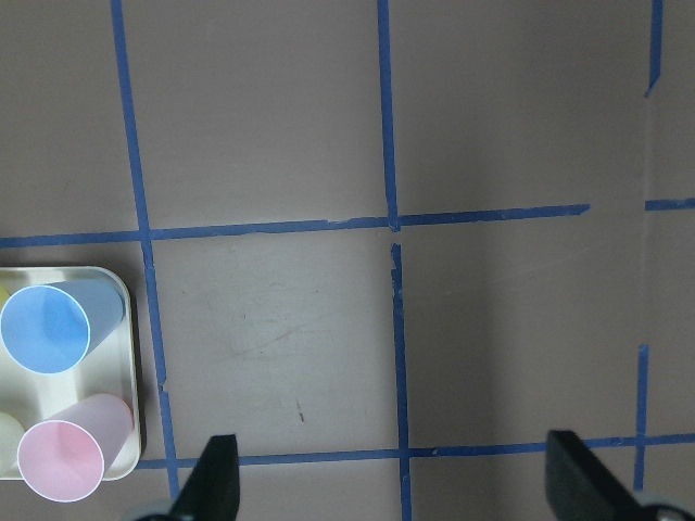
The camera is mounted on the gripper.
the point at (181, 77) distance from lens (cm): 46.5
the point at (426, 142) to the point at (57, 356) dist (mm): 384
